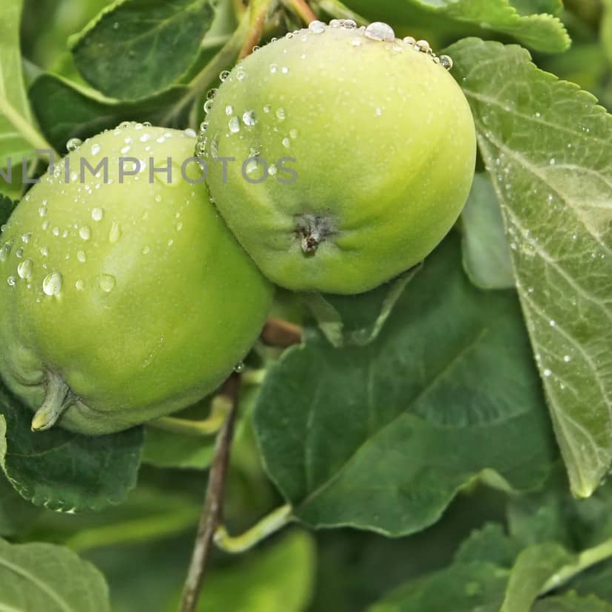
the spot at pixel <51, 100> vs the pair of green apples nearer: the pair of green apples
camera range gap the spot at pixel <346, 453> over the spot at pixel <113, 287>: 83 mm
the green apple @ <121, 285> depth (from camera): 287 mm
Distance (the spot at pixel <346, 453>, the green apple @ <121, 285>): 104 mm
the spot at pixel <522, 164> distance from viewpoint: 311 mm
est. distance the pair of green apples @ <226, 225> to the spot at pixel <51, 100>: 65 mm
